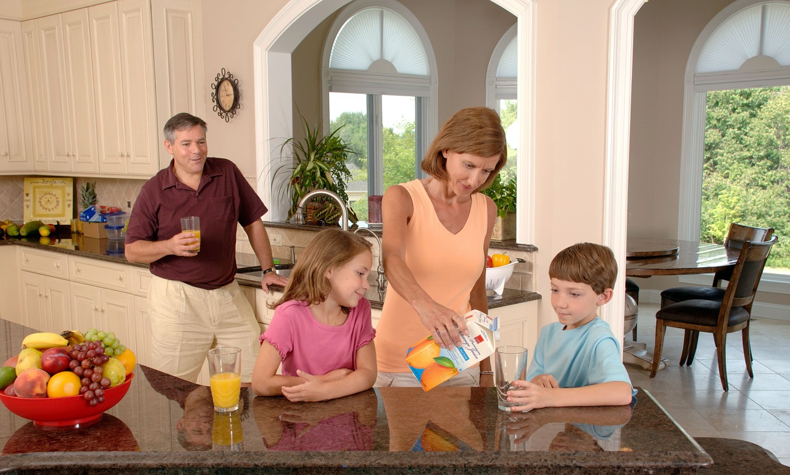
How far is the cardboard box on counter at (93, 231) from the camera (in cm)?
519.1
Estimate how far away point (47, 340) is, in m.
1.480
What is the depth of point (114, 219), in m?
5.055
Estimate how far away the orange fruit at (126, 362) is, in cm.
156.0
